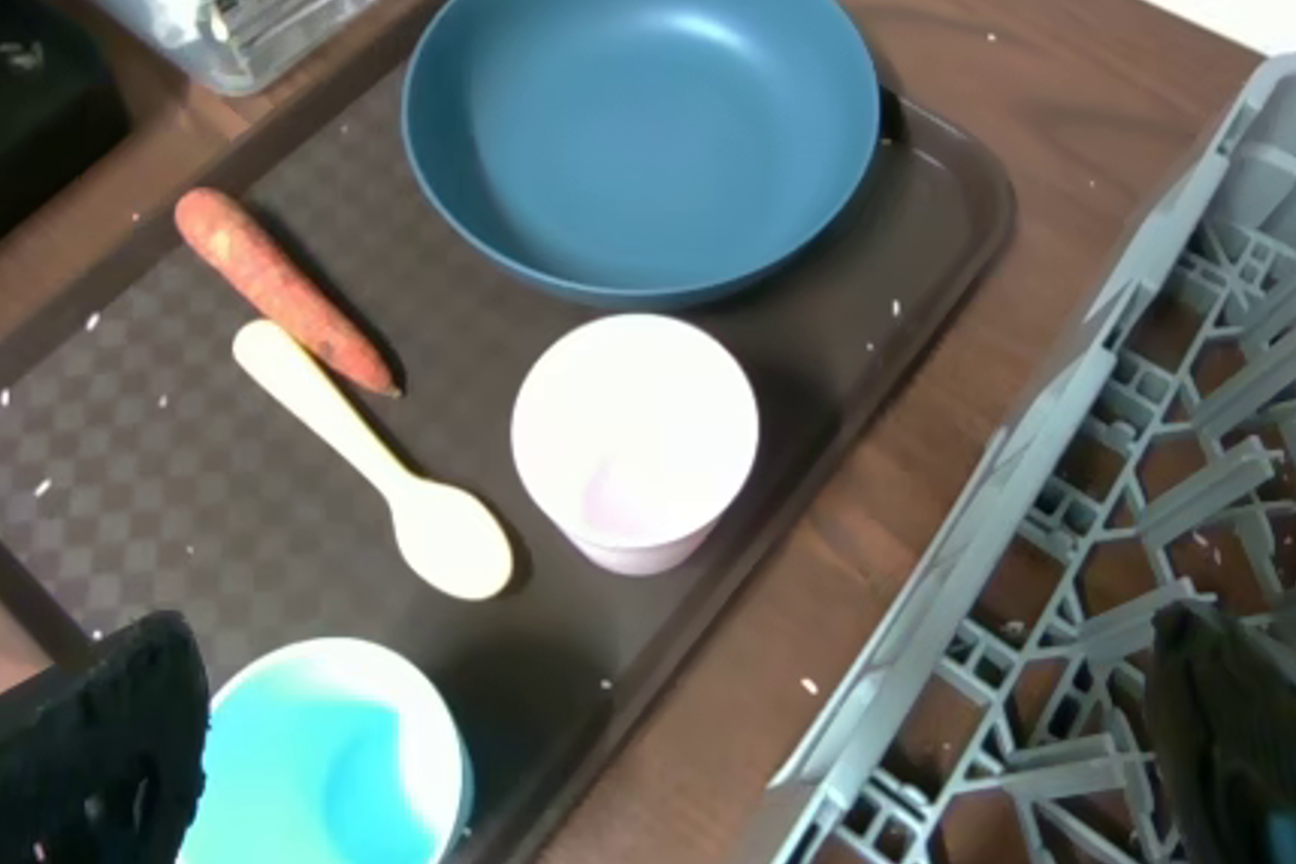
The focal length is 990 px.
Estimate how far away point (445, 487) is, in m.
0.371
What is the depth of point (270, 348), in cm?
39.7
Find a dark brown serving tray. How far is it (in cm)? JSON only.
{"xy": [125, 487], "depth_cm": 38.4}
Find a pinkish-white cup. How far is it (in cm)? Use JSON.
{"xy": [635, 424], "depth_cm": 30.6}
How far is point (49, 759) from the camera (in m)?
0.073
